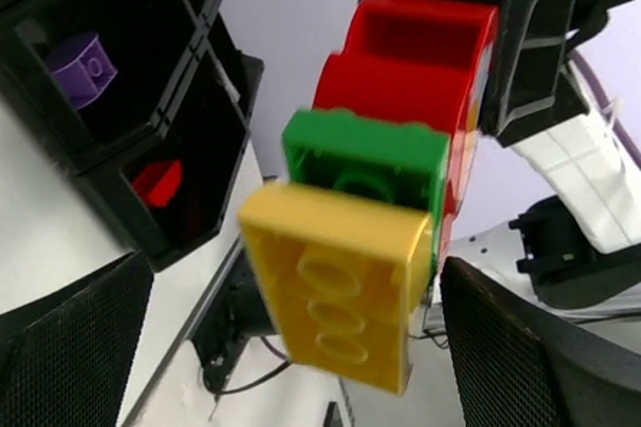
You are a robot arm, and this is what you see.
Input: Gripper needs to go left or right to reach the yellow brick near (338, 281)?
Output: Right
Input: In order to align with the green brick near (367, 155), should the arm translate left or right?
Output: Right
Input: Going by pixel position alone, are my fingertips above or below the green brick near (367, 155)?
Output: Below
